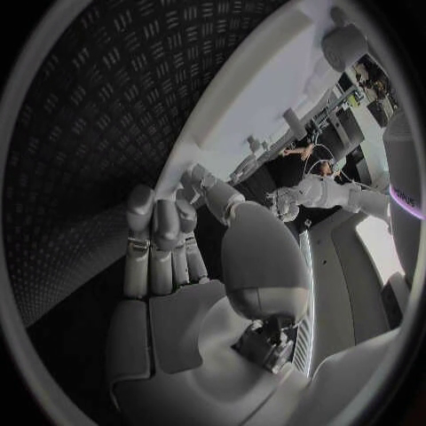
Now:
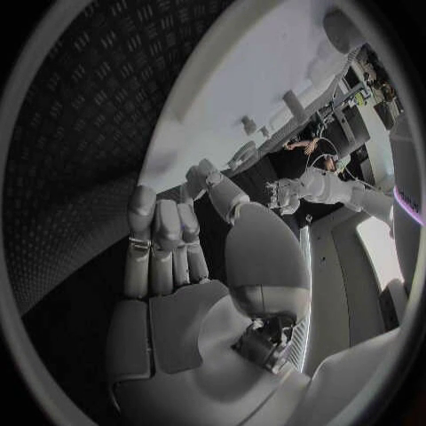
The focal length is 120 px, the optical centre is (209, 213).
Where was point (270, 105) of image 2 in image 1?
[271, 123]
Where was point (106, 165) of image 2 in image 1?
[124, 183]
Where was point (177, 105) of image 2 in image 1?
[195, 130]
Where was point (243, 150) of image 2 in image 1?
[245, 163]
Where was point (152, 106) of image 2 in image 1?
[171, 129]
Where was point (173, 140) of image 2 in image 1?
[187, 160]
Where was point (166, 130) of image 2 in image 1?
[183, 151]
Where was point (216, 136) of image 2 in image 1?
[223, 153]
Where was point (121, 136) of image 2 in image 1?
[141, 156]
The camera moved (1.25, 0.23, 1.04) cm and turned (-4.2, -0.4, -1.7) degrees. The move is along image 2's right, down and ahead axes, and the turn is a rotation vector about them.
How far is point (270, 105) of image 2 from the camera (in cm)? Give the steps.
Same point in image 1: (271, 123)
Lens distortion: too large to triangulate
Depth ≈ 11.0 cm
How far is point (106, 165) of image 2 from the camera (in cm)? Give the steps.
Same point in image 1: (124, 183)
Lens distortion: too large to triangulate
Depth ≈ 6.8 cm
